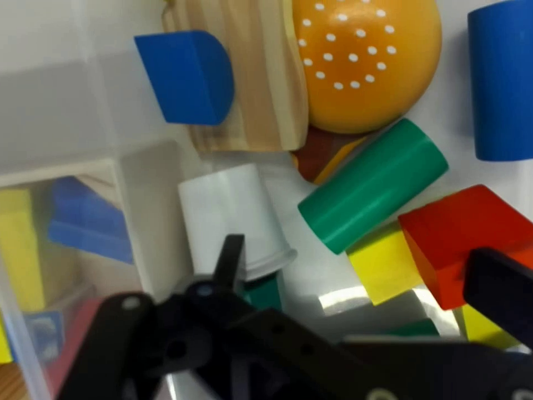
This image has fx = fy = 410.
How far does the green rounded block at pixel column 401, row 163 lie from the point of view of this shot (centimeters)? 16
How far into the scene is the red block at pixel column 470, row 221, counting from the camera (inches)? 6
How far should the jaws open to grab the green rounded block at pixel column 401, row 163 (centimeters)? 3
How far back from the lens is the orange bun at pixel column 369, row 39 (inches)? 6
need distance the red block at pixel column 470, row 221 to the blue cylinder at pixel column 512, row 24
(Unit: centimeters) 8
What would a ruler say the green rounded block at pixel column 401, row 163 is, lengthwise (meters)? 0.06
